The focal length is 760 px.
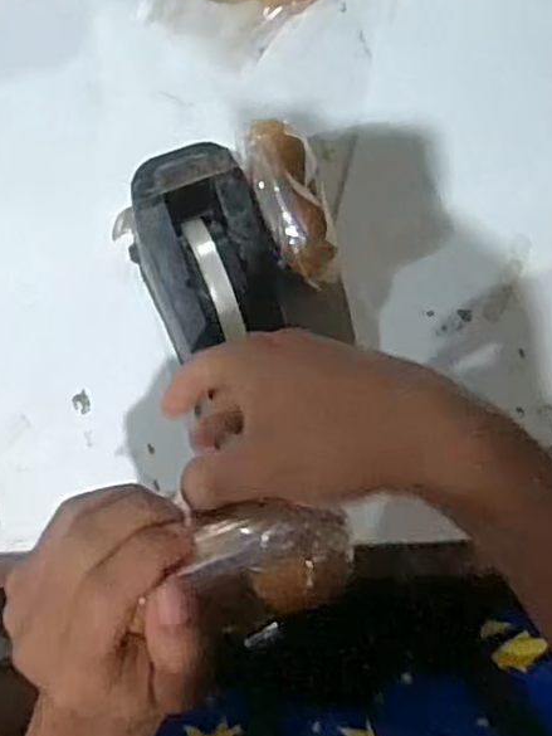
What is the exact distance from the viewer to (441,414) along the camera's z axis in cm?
26.6

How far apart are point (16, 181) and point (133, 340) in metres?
0.15

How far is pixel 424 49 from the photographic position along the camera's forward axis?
0.57m

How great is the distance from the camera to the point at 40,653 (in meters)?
0.26

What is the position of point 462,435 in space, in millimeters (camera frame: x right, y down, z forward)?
(62, 22, 267)

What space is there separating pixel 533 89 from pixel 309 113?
6.70 inches

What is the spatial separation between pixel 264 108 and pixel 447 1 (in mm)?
166

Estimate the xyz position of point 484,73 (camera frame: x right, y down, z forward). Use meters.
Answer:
(0.158, -0.223, 0.570)

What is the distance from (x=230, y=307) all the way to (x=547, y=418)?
10.20 inches

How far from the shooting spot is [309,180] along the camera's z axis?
0.46 meters

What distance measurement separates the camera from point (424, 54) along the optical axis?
0.57m

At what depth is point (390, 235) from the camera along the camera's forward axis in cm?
55.9

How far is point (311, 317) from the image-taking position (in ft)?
1.78

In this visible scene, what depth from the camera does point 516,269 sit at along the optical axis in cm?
56.4

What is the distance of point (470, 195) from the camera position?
0.57 meters

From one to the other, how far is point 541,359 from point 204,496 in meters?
0.35

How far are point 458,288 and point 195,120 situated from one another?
0.23 meters

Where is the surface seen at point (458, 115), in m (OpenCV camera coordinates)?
(0.136, -0.190, 0.566)
